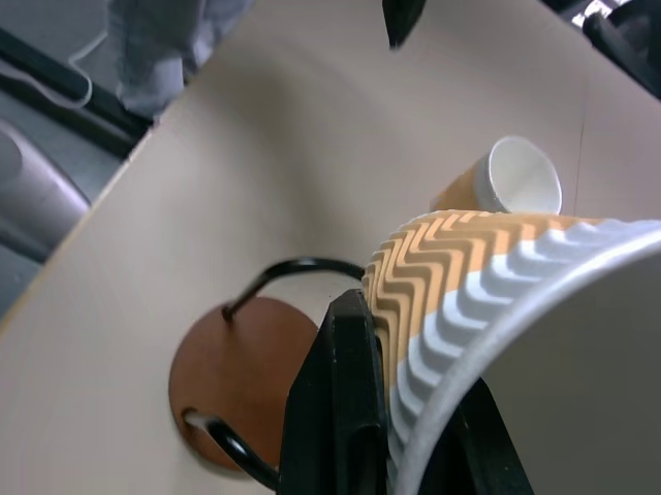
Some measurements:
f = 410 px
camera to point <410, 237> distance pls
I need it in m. roughly 0.090m
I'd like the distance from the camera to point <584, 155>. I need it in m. roughly 0.510m
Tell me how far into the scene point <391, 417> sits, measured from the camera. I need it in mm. roughly 61mm
